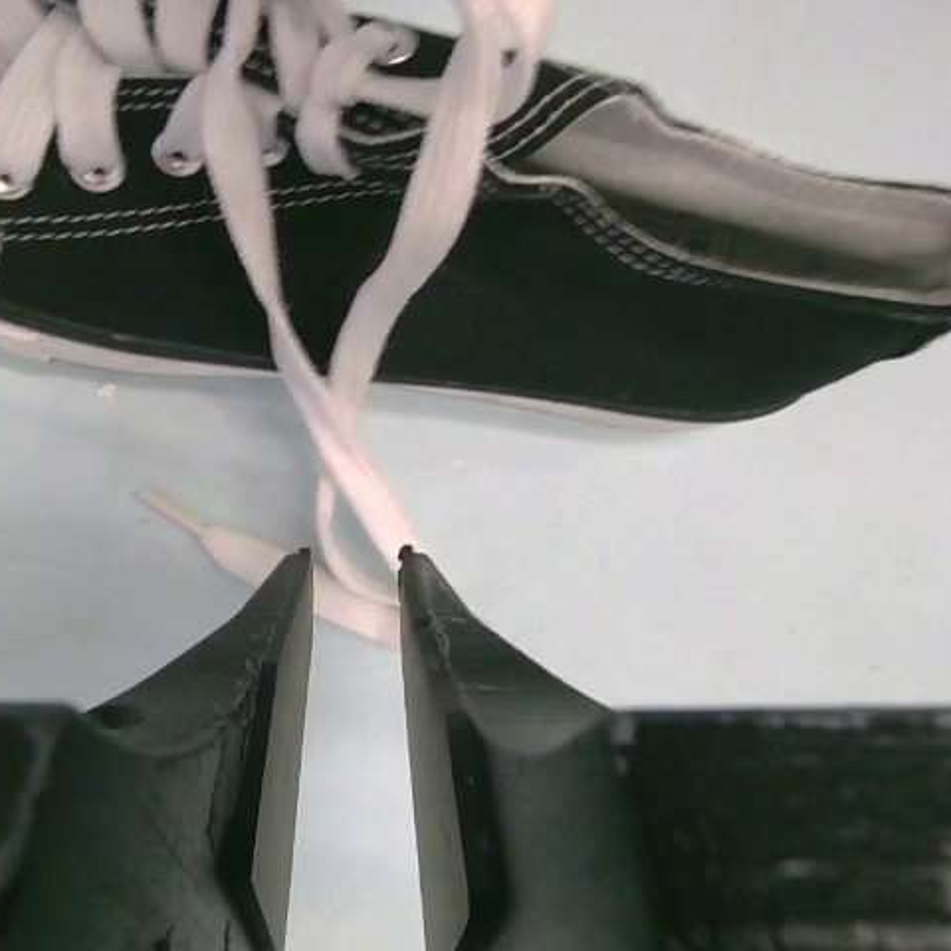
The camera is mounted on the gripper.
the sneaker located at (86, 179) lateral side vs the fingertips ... left
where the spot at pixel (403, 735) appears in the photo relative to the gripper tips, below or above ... below
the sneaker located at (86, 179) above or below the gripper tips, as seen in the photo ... above
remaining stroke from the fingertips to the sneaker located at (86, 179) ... 53 millimetres
